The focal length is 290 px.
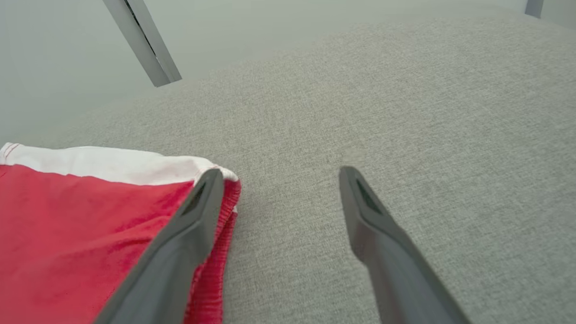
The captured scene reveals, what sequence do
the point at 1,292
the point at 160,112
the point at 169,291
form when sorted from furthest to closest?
the point at 160,112 > the point at 1,292 > the point at 169,291

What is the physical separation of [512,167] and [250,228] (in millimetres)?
162

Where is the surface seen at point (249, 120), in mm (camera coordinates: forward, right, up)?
(267, -36, 39)

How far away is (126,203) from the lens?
0.208 m

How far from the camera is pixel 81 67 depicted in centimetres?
64.6

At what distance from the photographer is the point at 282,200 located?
193 mm

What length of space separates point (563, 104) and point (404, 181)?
0.132 meters

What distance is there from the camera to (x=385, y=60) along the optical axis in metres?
0.299

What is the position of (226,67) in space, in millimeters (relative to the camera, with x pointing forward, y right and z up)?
(396, -85, 132)

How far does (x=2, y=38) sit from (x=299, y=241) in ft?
2.664

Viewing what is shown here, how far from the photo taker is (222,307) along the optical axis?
154 mm

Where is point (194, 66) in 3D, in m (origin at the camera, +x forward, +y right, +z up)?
(0.690, -0.228, 0.233)

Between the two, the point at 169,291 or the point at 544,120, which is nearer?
the point at 169,291

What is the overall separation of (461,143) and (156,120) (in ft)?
0.924

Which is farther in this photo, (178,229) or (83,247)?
(83,247)

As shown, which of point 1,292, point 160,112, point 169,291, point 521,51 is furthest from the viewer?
point 160,112

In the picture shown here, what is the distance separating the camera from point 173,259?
0.071 meters

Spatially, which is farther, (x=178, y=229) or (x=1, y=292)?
(x=1, y=292)

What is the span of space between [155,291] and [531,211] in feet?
0.605

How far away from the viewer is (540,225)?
0.502 ft

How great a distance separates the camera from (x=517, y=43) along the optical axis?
277 millimetres

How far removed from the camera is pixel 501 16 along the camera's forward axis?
329mm
